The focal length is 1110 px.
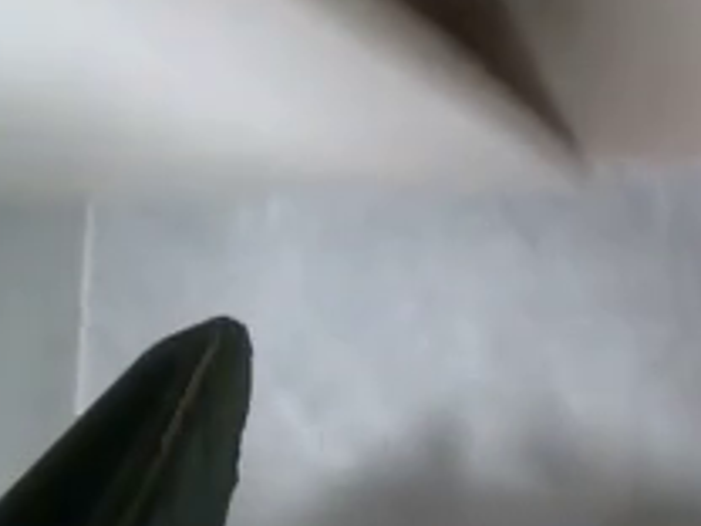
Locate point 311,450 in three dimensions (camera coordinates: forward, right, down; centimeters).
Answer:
(83.0, -2.6, 14.0)

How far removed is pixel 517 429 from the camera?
2.459 ft

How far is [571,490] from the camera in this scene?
2.394 feet

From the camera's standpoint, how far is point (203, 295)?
875 mm

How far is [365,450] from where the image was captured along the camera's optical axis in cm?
80.7

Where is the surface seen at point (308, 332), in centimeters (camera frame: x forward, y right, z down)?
(83.0, -2.7, 5.2)

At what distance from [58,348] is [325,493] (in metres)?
0.23

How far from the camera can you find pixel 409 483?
2.592ft

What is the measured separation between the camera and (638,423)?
2.321 ft

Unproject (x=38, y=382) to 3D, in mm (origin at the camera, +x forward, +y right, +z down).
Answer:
(881, -226, 93)

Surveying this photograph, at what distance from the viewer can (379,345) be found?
0.80m

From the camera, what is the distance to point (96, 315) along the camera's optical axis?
921 mm

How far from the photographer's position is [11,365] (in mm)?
861
